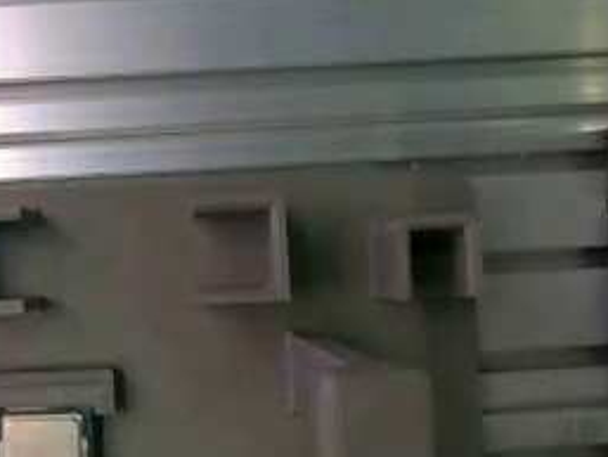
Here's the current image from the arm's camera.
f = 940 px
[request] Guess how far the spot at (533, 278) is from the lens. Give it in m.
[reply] 0.393 m.
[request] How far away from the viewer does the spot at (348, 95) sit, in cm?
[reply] 38.6 cm.
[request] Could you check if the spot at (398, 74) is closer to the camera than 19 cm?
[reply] No.
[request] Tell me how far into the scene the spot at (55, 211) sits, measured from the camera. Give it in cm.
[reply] 36.4 cm.
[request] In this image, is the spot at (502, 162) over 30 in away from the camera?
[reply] No.
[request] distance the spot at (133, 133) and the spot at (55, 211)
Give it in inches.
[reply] 1.8 in.
